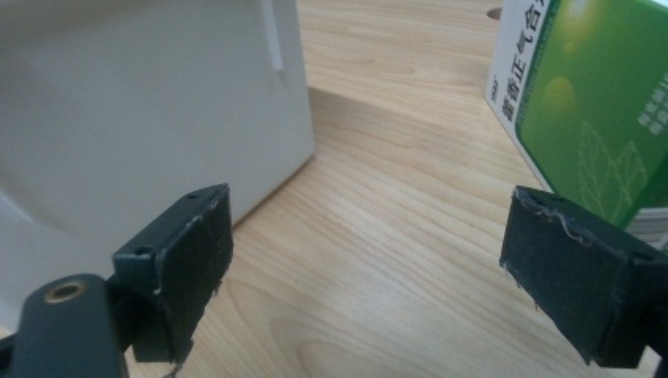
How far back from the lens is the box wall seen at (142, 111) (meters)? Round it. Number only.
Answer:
0.12
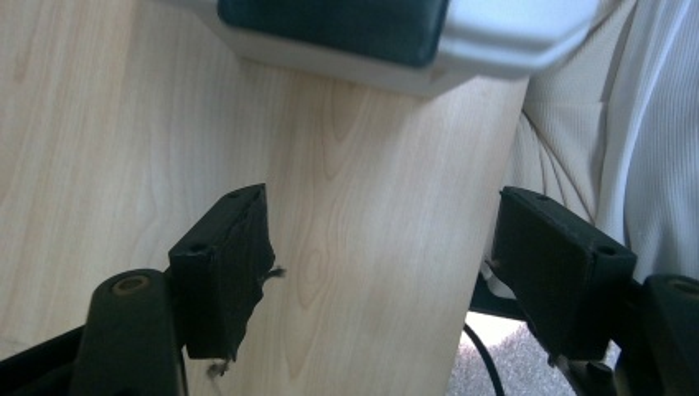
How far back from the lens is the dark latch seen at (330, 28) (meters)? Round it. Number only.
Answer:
0.10
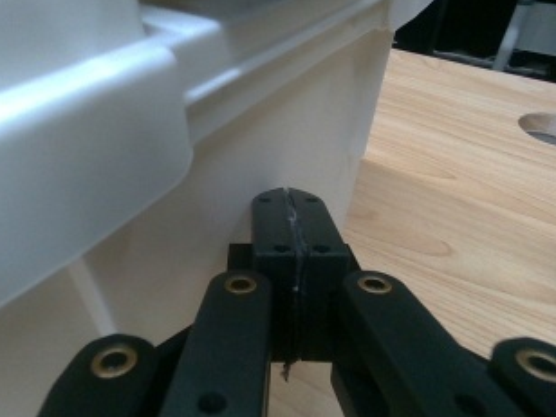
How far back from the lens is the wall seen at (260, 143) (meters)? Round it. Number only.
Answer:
0.10
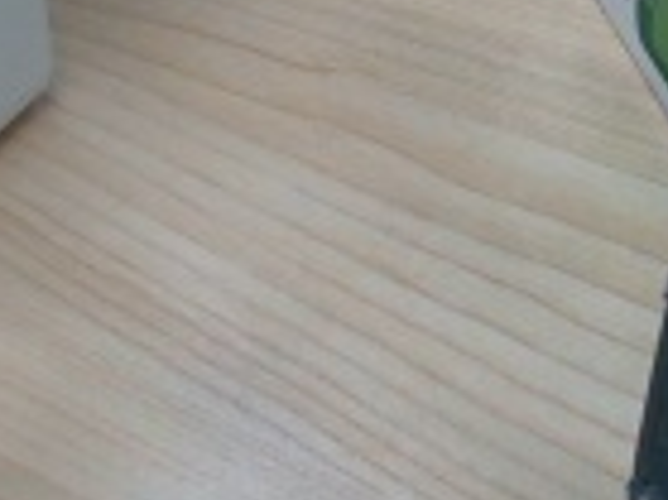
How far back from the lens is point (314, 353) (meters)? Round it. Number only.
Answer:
0.17
